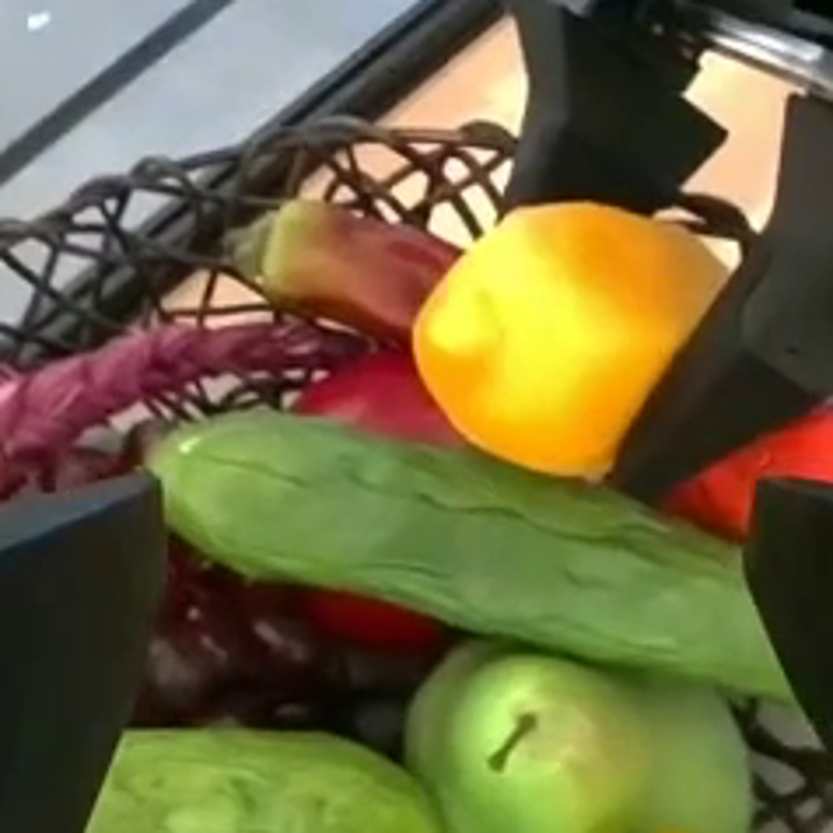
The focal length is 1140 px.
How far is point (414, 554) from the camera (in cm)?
22.8
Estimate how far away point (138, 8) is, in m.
1.854
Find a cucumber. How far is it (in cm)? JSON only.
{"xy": [460, 544], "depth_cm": 22.8}
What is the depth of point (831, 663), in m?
0.093
